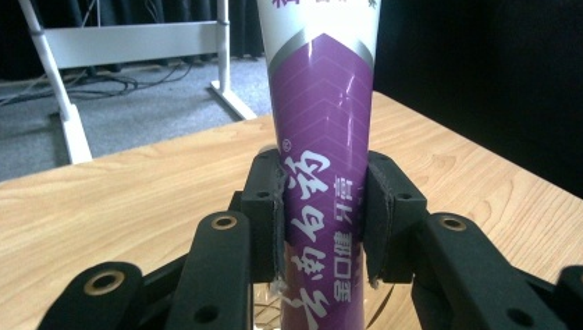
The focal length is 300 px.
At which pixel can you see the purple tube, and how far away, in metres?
[323, 151], 0.085 metres

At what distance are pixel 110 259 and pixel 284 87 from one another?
0.195 m

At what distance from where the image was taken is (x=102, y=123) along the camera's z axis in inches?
53.89

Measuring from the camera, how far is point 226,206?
26.0cm

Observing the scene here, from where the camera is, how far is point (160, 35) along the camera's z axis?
134.4 cm

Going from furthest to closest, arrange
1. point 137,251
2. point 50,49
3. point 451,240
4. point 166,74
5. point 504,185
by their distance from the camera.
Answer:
point 166,74 → point 50,49 → point 504,185 → point 137,251 → point 451,240

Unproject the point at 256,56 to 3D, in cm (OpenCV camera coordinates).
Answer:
(-26.1, -81.4, 225.3)

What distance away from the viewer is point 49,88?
152.9 centimetres

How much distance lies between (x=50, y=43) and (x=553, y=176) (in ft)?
5.965

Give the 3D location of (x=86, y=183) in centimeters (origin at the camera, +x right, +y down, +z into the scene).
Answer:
(-18.0, 1.6, 26.3)

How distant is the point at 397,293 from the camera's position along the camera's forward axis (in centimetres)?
21.6

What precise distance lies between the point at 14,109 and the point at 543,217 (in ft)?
6.230

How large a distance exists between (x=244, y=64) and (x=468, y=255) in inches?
86.48

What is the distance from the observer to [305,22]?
0.263ft

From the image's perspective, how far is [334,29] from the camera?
8.0 cm

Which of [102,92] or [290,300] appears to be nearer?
[290,300]

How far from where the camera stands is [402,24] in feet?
3.999

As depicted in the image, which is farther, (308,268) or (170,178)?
(170,178)
